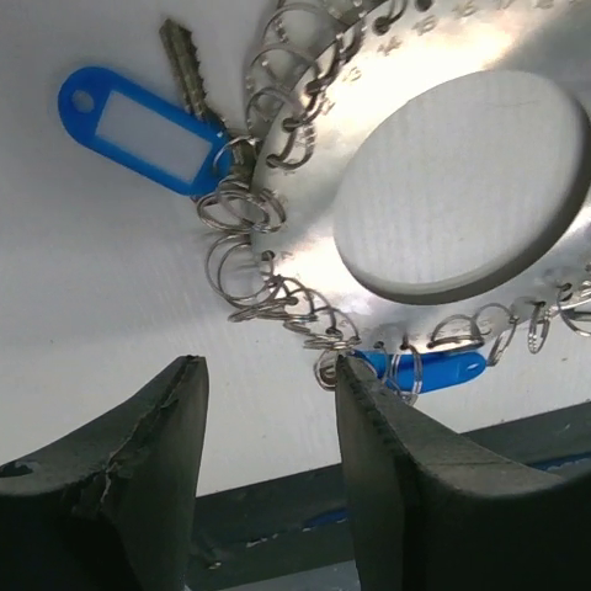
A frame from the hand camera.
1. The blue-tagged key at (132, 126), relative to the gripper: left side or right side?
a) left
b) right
a
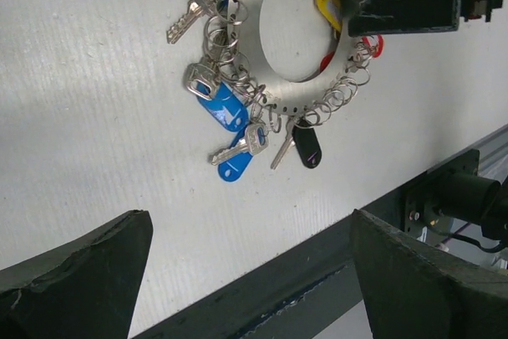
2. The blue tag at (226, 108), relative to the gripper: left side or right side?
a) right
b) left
b
